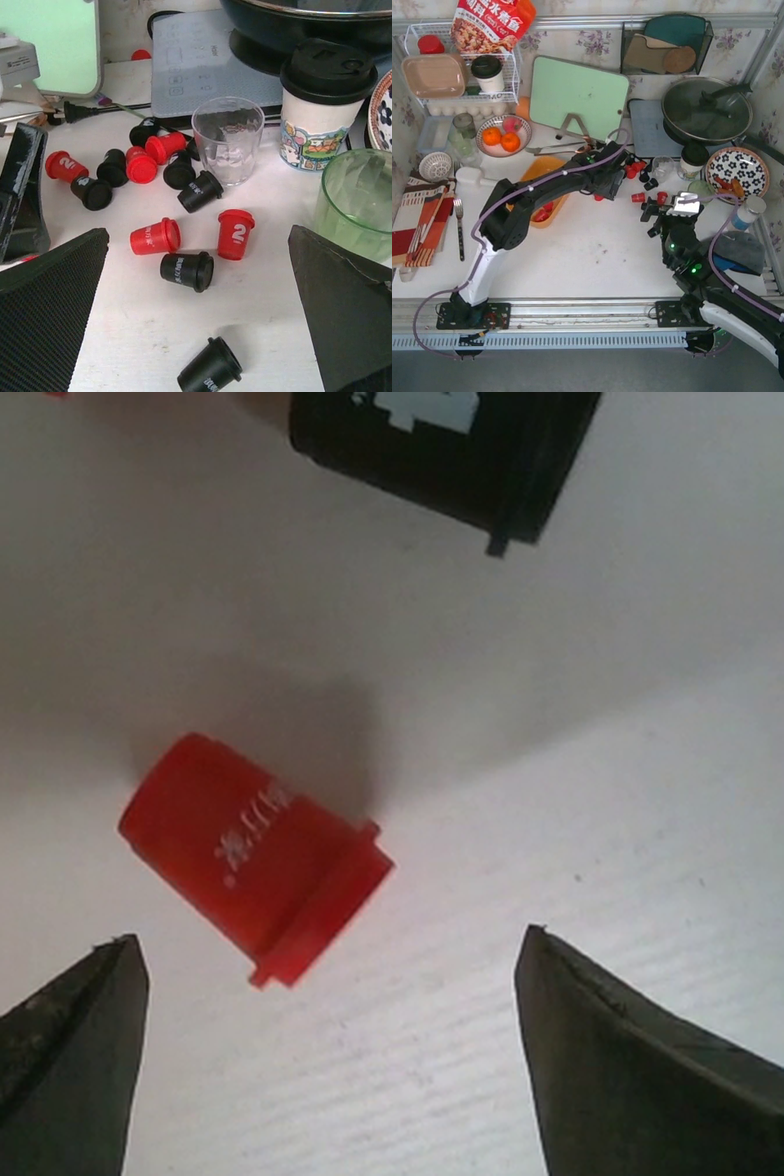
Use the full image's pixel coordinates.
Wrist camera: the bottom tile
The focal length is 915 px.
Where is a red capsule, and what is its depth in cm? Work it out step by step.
Pixel: (254, 855)
Endpoints: (154, 770), (344, 929)
Apparent span = √((344 − 154)² + (929 − 770)²) = 248 px
Actual span ≈ 4.1 cm
Distance = focal length × actual span ÷ apparent span = 915 × 4.1 ÷ 248 = 15.1 cm
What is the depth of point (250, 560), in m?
0.160
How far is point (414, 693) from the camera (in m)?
0.165
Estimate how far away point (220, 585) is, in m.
0.162
